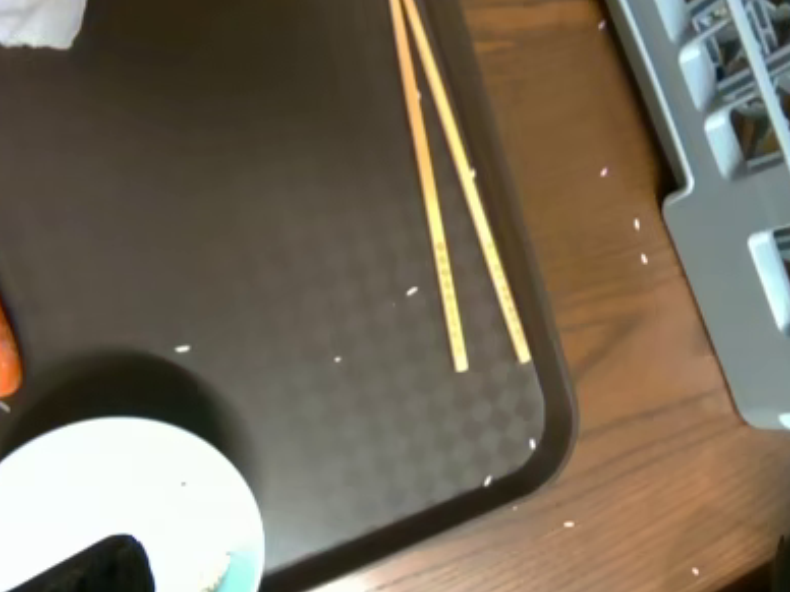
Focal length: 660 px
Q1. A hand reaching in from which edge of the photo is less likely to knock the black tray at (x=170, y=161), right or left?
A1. right

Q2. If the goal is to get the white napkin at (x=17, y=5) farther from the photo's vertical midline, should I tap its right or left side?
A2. right

